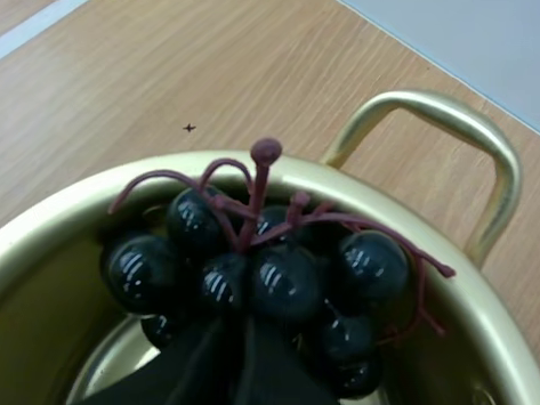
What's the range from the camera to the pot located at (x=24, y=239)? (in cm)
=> 11.5 centimeters.
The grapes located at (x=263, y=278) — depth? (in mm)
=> 102 millimeters.
